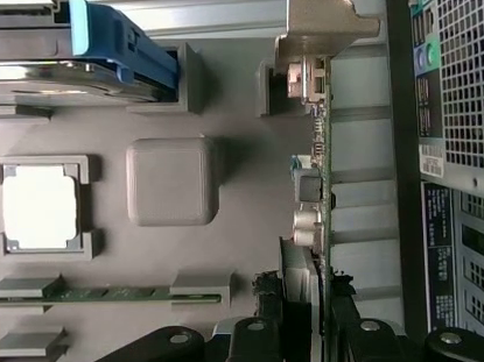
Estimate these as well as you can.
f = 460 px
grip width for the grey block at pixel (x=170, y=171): 3 centimetres
